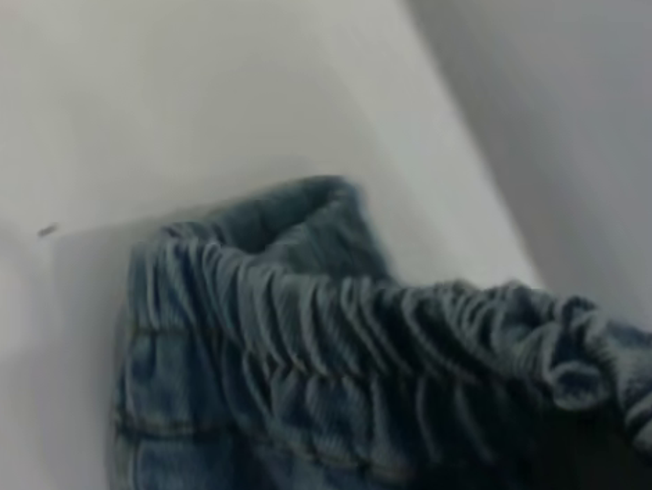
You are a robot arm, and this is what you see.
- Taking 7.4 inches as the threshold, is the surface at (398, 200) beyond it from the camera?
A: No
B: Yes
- B
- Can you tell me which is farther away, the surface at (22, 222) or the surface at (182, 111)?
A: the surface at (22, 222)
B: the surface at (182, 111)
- B
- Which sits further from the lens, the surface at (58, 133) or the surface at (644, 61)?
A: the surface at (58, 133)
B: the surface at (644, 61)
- B
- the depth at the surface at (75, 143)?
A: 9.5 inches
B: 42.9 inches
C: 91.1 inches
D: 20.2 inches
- A
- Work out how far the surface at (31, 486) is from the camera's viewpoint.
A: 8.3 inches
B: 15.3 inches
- A
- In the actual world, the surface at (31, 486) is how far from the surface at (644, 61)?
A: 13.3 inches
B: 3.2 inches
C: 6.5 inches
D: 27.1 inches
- A
